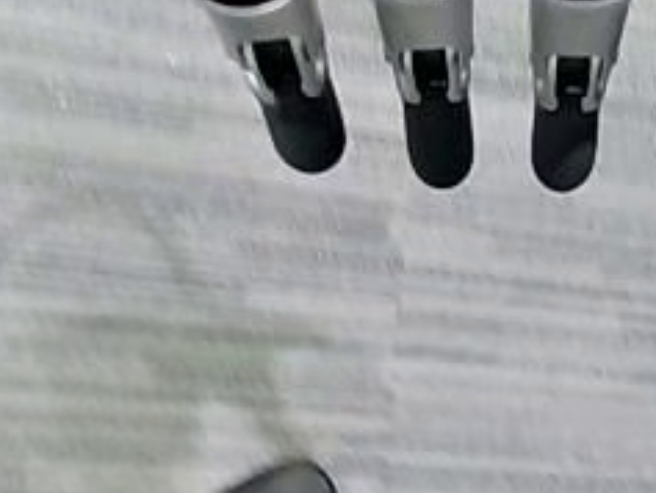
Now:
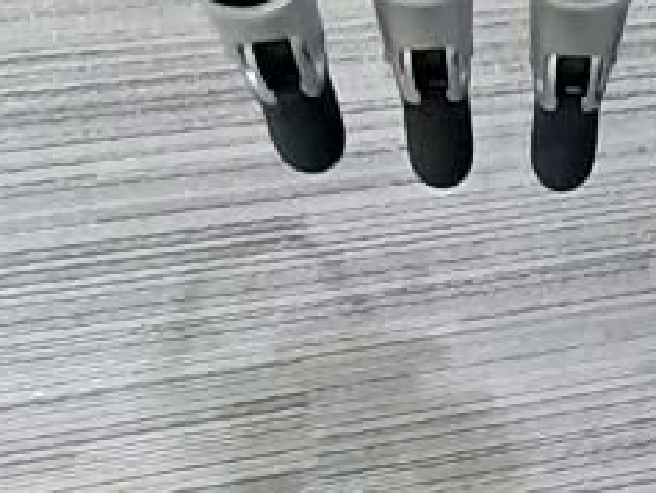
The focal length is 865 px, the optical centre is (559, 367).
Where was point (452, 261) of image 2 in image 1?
hidden
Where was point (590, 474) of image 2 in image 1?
[631, 282]
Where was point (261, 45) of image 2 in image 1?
on the gripper
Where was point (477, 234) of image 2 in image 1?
hidden
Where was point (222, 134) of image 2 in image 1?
out of view
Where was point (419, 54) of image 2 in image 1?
on the gripper
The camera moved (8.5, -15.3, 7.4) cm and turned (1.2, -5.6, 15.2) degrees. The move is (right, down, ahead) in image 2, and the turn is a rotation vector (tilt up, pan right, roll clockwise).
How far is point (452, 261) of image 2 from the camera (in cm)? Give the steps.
Same point in image 1: hidden, so can't triangulate
Depth ≈ 63.9 cm
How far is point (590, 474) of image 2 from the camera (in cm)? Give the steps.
Same point in image 1: (631, 282)
Lens distortion: small
Without the rotation = (631, 282) rotated by (-1.2, 5.6, -15.2) degrees = (693, 272)
Parallax in y = 272 − 474 = -202 px
Pixels from centre = 272 − 367 = -95 px
Depth = (focal length × move down − pixels from centre × move ahead) / parallax = (865 × (-15.3) − (-95) × 7.4) / (-202) = (-13234.5 − (-703)) / (-202) = -12531.5 / (-202) = 62.0 cm
